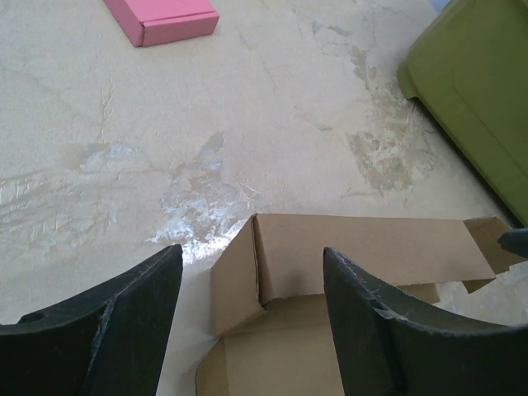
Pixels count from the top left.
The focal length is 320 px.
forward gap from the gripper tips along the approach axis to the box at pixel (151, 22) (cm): 22
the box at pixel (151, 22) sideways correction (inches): 4 to the left
